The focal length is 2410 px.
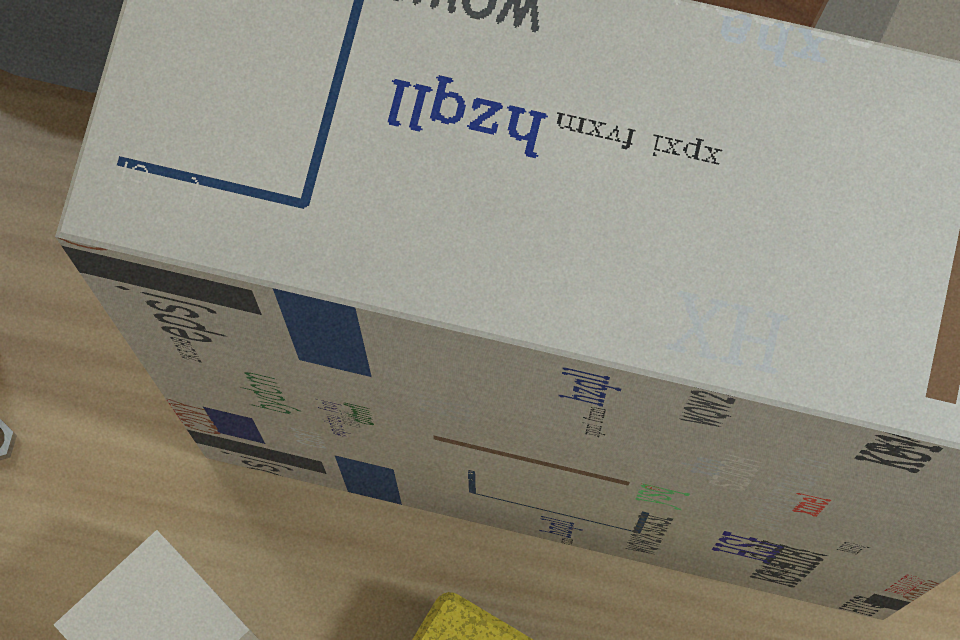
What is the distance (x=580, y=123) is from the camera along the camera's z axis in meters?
0.380

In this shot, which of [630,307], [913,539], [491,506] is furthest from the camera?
[491,506]

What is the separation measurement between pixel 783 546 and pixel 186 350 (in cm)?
13.6

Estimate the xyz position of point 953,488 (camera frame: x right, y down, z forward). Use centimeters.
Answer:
(7.9, 2.8, 39.9)

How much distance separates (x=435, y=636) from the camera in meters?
0.542

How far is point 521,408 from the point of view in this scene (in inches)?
16.62

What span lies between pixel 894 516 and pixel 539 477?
3.23 inches

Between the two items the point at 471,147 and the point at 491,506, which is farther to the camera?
the point at 491,506

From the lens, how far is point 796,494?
43.9 cm

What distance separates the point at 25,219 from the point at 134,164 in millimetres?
222

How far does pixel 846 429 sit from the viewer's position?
37.5 cm

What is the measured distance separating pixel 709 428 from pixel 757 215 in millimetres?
42

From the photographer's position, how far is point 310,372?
0.437 metres

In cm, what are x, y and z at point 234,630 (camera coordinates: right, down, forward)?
(-5.5, 7.0, 53.9)

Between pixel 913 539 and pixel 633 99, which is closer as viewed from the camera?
pixel 633 99

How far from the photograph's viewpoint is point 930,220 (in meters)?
0.377

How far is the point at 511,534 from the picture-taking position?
57.5cm

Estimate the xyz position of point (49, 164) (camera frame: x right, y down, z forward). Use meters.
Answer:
(-0.107, -0.039, 0.596)

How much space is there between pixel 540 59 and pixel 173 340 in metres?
0.098

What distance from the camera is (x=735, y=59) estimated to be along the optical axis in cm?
38.3

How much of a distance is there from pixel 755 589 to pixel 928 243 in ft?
0.687

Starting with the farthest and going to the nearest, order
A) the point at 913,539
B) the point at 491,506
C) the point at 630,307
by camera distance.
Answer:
the point at 491,506 > the point at 913,539 > the point at 630,307

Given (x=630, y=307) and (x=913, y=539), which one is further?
(x=913, y=539)
